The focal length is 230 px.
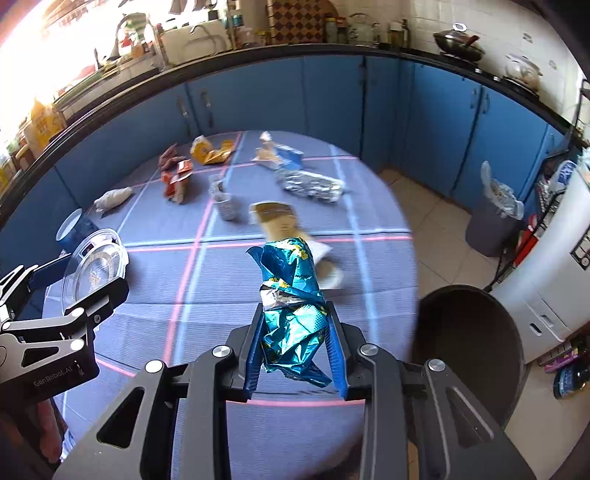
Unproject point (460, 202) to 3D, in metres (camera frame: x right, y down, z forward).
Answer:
(0.970, -0.281, 1.049)

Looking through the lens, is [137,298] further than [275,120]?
No

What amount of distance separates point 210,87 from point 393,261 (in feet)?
1.876

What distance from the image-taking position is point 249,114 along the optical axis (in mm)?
559

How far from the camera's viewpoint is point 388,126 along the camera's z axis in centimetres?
106.6

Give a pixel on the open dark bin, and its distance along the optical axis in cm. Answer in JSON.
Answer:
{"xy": [471, 343], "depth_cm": 26.8}

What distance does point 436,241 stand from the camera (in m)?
0.956

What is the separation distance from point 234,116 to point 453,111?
3.406 feet

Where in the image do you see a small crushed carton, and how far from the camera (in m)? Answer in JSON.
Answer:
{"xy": [224, 201], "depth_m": 0.234}

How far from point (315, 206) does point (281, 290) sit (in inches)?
6.46

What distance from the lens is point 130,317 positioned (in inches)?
7.22

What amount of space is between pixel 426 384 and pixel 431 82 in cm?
129.7

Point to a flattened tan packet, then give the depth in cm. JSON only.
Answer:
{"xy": [283, 225], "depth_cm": 19.6}

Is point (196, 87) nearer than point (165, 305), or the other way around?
point (165, 305)

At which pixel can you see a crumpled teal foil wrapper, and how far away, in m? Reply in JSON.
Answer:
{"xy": [291, 306], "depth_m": 0.108}

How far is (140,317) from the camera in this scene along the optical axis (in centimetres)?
18.3

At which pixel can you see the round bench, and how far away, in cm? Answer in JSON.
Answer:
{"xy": [369, 266], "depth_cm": 20.1}

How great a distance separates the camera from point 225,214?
24.9cm

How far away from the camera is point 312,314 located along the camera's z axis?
0.342 ft

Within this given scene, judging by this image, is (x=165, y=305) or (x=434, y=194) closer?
(x=165, y=305)

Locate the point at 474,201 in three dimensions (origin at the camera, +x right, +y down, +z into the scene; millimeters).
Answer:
(1017, -277, 961)

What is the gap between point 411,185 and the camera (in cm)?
123.1

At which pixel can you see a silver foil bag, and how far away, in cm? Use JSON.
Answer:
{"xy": [313, 184], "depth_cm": 24.3}
